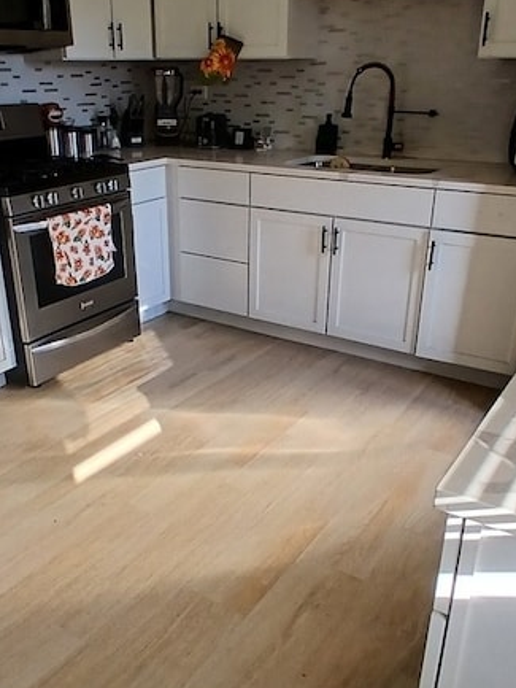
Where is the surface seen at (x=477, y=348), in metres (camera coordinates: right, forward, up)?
(0.96, 3.16, -0.02)

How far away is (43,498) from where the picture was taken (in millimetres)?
2369

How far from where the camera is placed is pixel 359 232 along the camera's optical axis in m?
3.29

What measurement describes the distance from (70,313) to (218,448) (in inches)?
41.4

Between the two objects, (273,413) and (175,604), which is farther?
(273,413)

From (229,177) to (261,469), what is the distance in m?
1.65

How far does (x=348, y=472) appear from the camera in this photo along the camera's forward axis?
101 inches

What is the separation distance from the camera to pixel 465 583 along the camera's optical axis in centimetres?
99

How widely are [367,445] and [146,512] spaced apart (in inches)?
36.4

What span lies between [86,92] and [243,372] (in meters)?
1.88

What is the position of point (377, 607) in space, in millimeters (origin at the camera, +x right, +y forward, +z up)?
(323, 1928, -725)

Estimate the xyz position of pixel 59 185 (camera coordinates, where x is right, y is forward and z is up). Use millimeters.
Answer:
(-874, 3045, 692)

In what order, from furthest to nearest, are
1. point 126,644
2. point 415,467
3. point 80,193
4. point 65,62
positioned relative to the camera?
point 65,62
point 80,193
point 415,467
point 126,644

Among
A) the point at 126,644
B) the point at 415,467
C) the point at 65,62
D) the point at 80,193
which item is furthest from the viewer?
the point at 65,62

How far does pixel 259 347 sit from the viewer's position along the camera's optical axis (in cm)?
366

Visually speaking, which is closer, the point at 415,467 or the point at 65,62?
the point at 415,467

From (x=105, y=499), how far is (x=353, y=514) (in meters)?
0.84

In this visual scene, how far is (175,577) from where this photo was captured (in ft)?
6.59

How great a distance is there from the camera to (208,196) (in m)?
3.67

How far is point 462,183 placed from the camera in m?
2.97

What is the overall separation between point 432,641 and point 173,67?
3876 mm

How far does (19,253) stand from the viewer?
295 centimetres

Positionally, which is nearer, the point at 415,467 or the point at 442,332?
the point at 415,467
